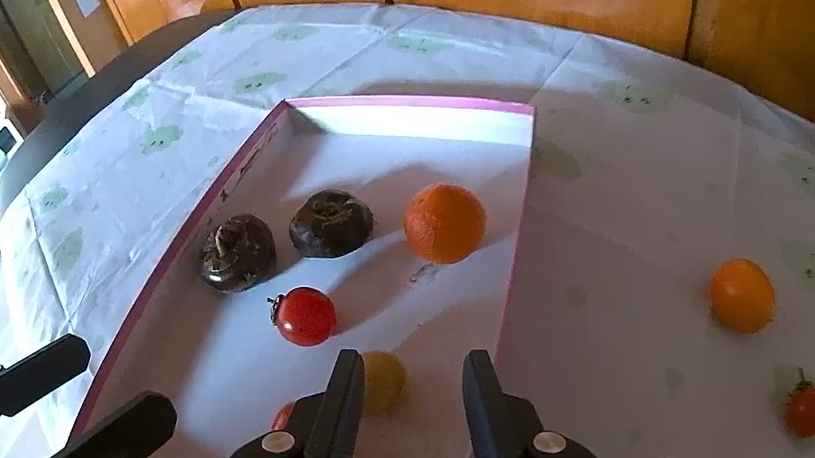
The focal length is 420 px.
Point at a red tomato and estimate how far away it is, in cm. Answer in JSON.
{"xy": [305, 316], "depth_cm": 18.3}
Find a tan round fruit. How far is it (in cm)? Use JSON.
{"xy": [385, 375], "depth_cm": 16.3}
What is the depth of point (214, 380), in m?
0.19
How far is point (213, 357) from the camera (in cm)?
19.9
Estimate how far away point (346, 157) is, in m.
0.28
